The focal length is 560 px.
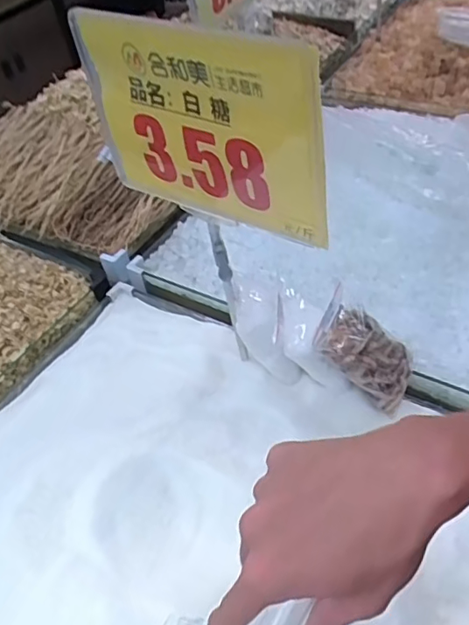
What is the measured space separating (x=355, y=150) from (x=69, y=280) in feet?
1.938

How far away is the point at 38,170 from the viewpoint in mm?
1243

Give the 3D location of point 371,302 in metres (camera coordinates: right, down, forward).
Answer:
(0.222, -0.017, 0.900)

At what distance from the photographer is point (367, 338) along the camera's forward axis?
0.771 m

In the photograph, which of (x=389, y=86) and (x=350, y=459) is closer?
(x=350, y=459)

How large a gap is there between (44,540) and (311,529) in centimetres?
48.1

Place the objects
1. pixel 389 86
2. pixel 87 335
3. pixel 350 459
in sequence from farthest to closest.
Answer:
1. pixel 389 86
2. pixel 87 335
3. pixel 350 459

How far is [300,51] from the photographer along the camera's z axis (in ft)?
1.436

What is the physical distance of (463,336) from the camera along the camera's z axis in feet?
2.857

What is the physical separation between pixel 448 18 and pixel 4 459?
1524 millimetres

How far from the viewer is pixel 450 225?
92.2 centimetres

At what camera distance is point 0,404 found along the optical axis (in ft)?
2.998

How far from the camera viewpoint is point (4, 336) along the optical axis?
991 mm

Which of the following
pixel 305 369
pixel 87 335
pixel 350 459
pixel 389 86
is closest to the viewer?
pixel 350 459

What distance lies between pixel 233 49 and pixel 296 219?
17.6cm

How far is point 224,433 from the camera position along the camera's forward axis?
73.5 cm

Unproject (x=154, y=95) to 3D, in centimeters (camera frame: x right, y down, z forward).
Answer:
(-8.4, -22.7, 58.4)

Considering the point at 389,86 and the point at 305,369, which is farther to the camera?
the point at 389,86

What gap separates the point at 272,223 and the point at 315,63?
19.1 cm

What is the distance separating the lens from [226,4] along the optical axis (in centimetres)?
100.1

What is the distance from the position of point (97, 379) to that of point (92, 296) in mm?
240

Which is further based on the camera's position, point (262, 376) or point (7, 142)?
point (7, 142)

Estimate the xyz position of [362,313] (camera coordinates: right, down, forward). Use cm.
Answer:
(18.3, 0.1, 79.1)
